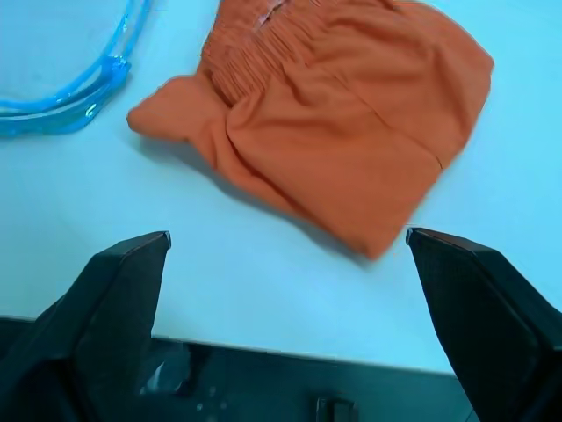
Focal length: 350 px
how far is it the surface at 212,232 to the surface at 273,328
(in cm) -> 7 centimeters
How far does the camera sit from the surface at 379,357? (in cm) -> 19 centimeters
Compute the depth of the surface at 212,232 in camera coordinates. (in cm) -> 22 centimeters
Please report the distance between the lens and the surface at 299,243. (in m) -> 0.21 meters
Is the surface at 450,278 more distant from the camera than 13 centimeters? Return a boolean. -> false
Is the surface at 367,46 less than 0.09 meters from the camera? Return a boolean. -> false
